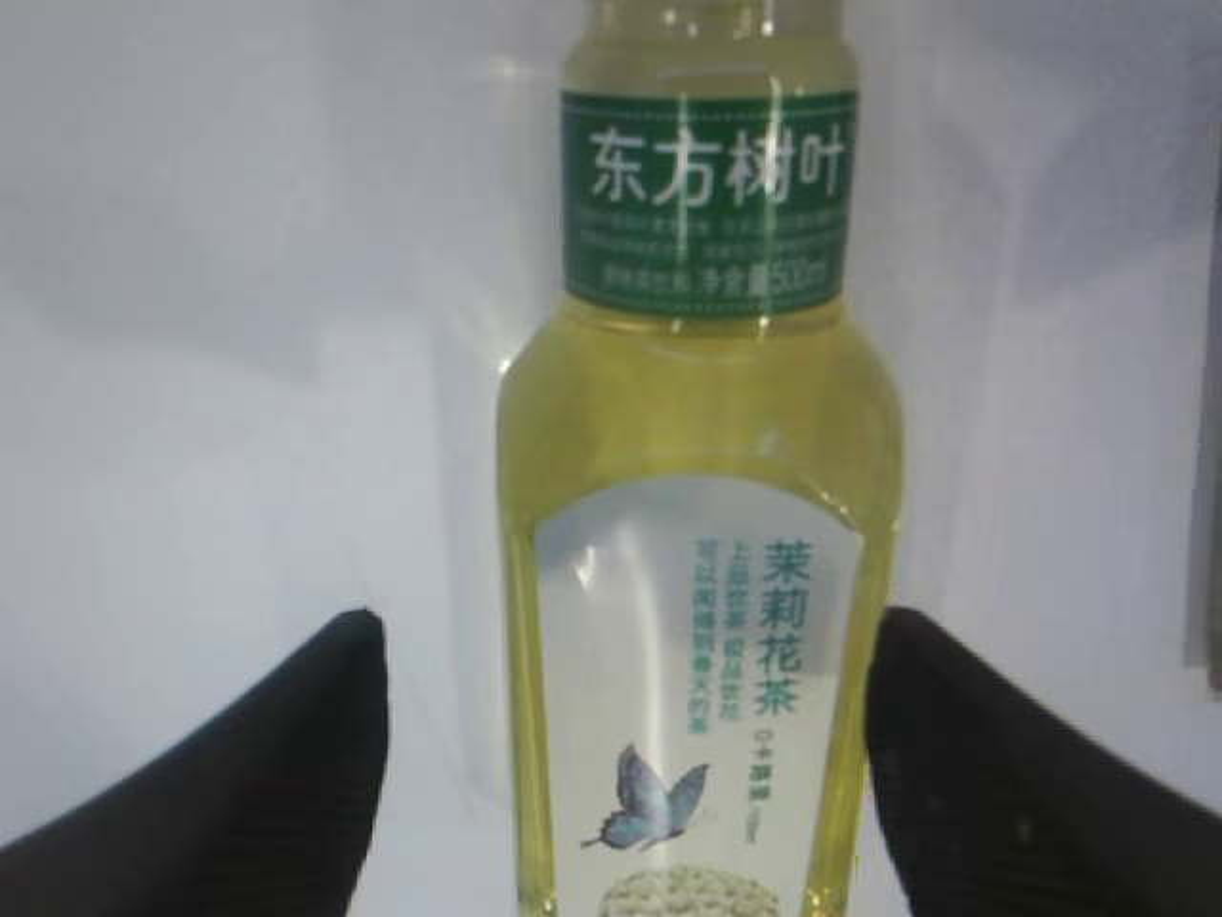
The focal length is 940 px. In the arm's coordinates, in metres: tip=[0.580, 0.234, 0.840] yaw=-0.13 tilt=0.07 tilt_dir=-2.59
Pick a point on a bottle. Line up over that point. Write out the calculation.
Bottle: pixel (697, 575)
Where the gripper would land: (632, 634)
Gap right in the picture ≈ 0.009 m
Gap up in the picture ≈ 0.009 m
Picture right, in the arm's axes = (cos(yaw), sin(yaw)) = (cos(-0.13), sin(-0.13)) = (0.992, -0.130)
Picture up, in the arm's axes = (-sin(yaw), cos(yaw)) = (0.130, 0.992)
Move = gap right * picture right + gap up * picture up = 0.009 * (0.992, -0.130) + 0.009 * (0.130, 0.992) = (0.010, 0.008) m
Target = tip + move = (0.580, 0.234) + (0.010, 0.008) = (0.590, 0.242) m
Distance to move = sqrt(0.010^2 + 0.008^2) = 0.013 m
Lined up before the move (within 0.02 m)? 0.013 < 0.02, so yes
